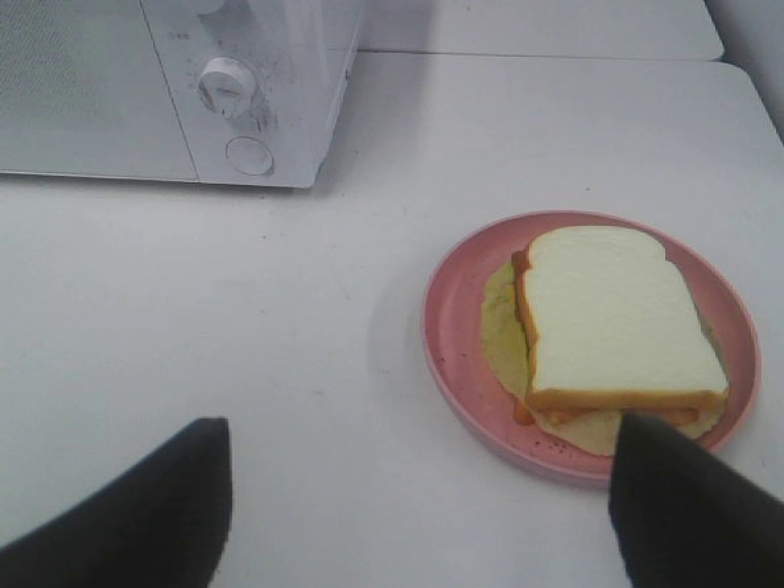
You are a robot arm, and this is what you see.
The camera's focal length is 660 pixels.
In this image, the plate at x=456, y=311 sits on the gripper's right.
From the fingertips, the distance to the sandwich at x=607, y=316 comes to 11 inches.
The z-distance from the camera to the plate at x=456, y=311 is 18 inches.
